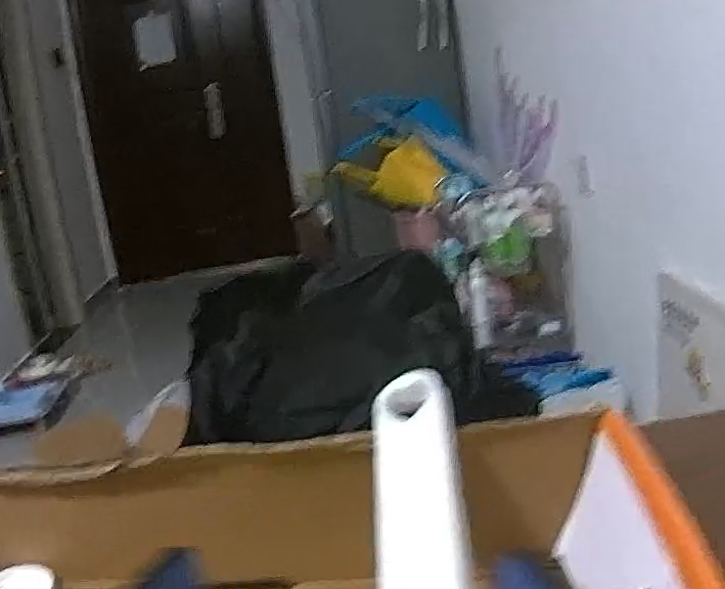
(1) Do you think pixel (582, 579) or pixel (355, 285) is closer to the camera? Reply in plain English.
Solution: Pixel (582, 579) is closest.
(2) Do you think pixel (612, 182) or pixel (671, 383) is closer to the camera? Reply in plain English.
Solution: Pixel (671, 383) is closest.
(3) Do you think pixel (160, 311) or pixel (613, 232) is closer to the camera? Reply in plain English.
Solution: Pixel (613, 232) is closest.
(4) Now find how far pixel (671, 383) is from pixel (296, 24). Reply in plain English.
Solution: It's about 3.62 m.
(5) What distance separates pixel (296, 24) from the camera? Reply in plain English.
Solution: I'd estimate 4.30 m.
